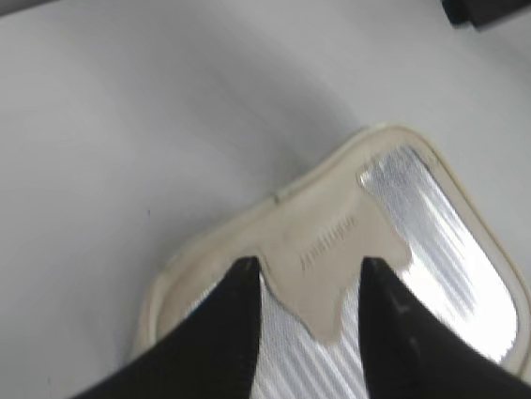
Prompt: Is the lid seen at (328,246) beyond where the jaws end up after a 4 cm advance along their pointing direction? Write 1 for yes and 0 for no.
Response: 1

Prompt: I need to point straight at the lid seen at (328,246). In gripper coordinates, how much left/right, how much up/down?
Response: right: 1.0 cm, down: 3.6 cm

